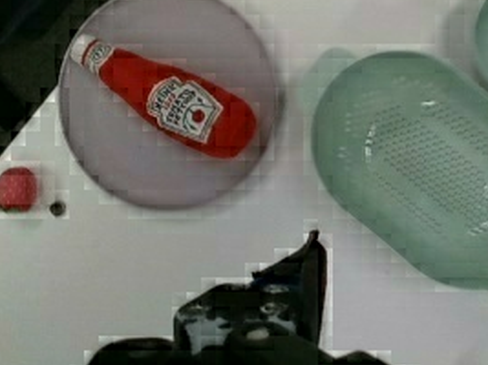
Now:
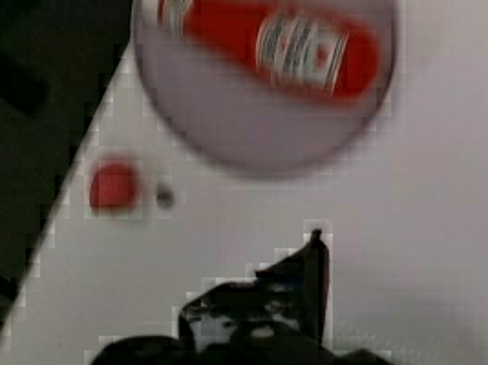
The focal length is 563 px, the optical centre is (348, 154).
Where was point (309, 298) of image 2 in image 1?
on the gripper
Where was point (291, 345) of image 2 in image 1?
on the gripper
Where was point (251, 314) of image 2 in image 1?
on the gripper
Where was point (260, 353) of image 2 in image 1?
on the gripper
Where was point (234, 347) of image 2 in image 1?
on the gripper
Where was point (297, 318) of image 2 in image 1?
on the gripper
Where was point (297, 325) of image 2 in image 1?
on the gripper
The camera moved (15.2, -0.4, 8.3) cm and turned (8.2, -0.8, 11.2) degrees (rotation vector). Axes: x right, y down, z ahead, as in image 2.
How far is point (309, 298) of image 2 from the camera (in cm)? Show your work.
In image 1: it moves with the camera, so can't triangulate
Depth by eye ≈ 11.9 cm
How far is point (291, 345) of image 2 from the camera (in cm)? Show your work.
In image 1: it moves with the camera, so can't triangulate
Depth by eye ≈ 9.8 cm
